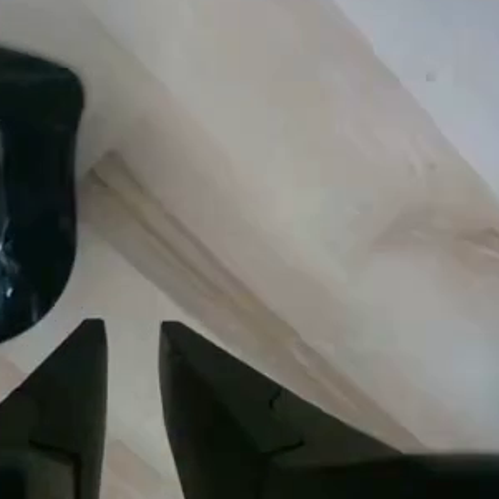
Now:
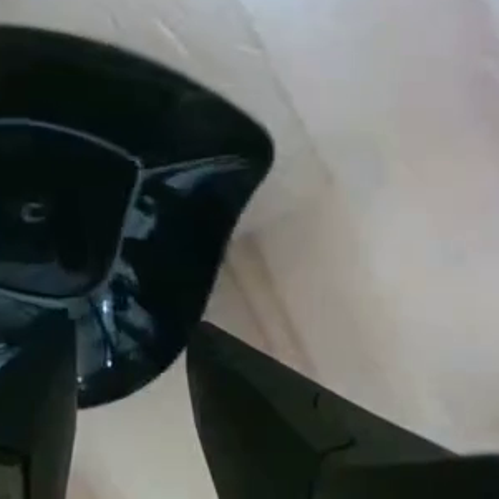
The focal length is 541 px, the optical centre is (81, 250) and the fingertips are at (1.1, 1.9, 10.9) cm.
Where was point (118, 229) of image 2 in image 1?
out of view
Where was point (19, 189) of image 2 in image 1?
out of view
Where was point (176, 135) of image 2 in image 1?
[12, 93]
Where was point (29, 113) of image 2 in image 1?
out of view
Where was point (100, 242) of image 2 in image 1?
out of view
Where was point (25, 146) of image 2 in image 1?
out of view
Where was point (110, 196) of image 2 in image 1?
out of view
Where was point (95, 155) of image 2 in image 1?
out of view
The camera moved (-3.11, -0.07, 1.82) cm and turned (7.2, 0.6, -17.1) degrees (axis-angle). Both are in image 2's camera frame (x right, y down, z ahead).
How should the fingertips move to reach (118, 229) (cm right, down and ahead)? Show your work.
Match in image 1: out of view, so can't triangulate
Estimated depth: about 11.6 cm
Right of the camera = (x - centre x) * depth / focal length = (118 - 81) * 11.6 / 541 = 0.8 cm
Down from the camera = (y - centre y) * depth / focal length = (229 - 250) * 11.6 / 541 = -0.5 cm
From the fingertips = (right, down, depth) - fingertips = (0.8, -0.5, 11.6) - (1.1, 1.9, 10.9) = (-0.3, -2.4, 0.7) cm
Between the fingers? no
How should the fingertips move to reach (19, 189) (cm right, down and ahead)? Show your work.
Match in image 1: out of view, so can't triangulate
Estimated depth: about 11.7 cm
Right of the camera = (x - centre x) * depth / focal length = (19 - 81) * 11.7 / 541 = -1.3 cm
Down from the camera = (y - centre y) * depth / focal length = (189 - 250) * 11.7 / 541 = -1.3 cm
From the fingertips = (right, down, depth) - fingertips = (-1.3, -1.3, 11.7) - (1.1, 1.9, 10.9) = (-2.4, -3.2, 0.8) cm
Between the fingers? no
